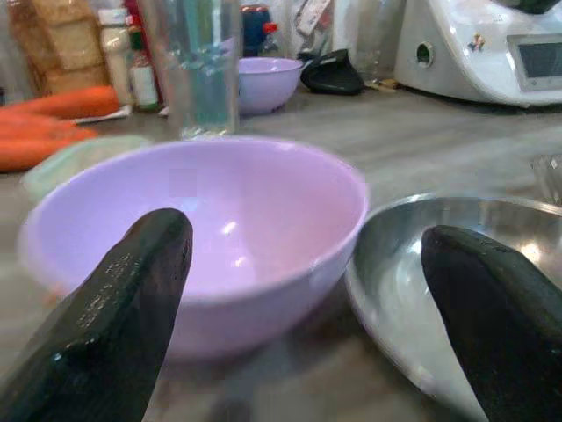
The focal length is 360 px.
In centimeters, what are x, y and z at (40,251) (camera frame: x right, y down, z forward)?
(-8.5, 1.3, 12.3)

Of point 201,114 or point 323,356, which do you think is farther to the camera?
point 201,114

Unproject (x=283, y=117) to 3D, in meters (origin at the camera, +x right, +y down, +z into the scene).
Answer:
(-0.002, -0.131, 0.492)

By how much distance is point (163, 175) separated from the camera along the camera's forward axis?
8.04 inches

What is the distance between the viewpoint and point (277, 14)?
2.010ft

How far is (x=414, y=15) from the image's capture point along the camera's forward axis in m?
0.544

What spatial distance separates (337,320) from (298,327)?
0.064ft

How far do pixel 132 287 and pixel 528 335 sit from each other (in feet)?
0.228

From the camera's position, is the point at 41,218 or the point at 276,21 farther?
the point at 276,21

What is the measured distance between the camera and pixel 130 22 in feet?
1.623

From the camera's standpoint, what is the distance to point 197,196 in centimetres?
21.0

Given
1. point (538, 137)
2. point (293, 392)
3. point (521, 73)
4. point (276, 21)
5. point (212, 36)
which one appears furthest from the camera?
point (276, 21)

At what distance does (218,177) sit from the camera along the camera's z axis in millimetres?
214

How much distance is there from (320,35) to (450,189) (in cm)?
44.1

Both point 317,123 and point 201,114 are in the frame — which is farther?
point 317,123

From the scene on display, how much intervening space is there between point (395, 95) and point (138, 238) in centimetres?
61.1

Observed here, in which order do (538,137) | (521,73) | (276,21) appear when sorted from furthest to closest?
1. (276,21)
2. (521,73)
3. (538,137)

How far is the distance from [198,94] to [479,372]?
300mm

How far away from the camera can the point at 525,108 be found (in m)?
0.515

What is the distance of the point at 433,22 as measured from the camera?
0.500 m

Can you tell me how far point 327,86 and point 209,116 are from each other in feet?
1.085

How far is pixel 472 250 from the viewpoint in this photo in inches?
3.13

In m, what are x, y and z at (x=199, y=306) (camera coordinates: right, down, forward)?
(-0.024, 0.027, 0.102)
